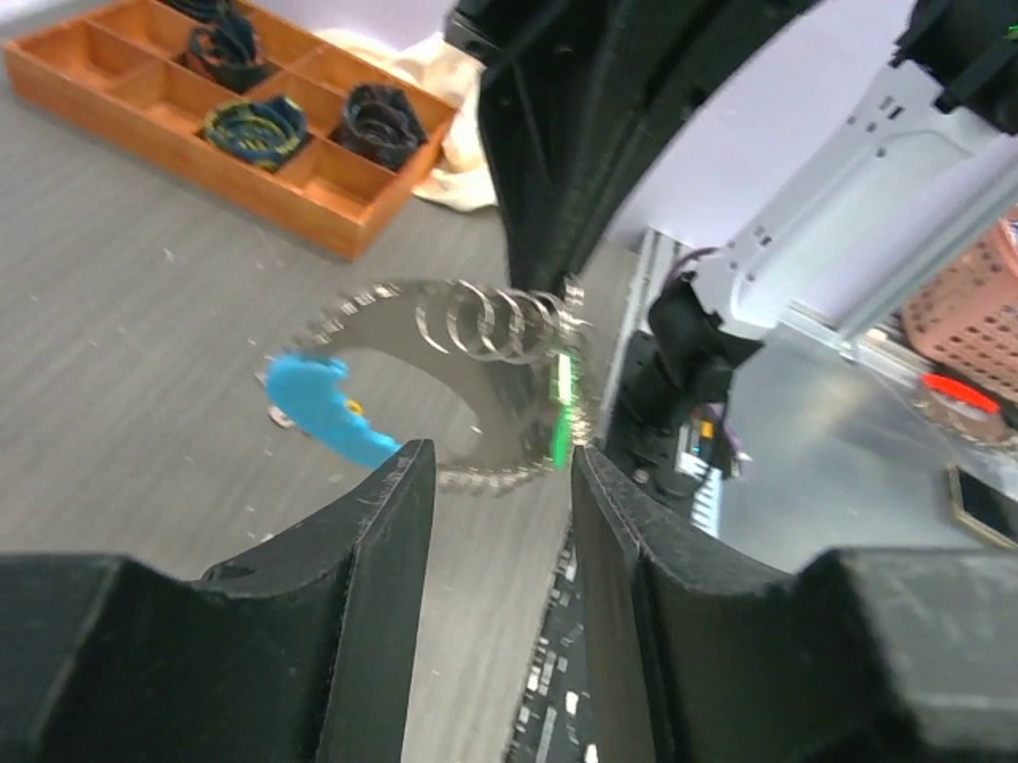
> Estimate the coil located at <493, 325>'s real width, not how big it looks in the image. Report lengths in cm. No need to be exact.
About 2 cm.
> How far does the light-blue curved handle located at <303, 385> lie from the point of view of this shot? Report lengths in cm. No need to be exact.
About 22 cm.
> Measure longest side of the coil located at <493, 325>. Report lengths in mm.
About 49 mm.
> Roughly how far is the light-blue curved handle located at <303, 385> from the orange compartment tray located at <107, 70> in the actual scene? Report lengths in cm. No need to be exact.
About 61 cm.
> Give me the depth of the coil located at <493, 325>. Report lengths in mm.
About 193 mm.
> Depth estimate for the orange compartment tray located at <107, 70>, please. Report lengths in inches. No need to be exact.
About 24 in.
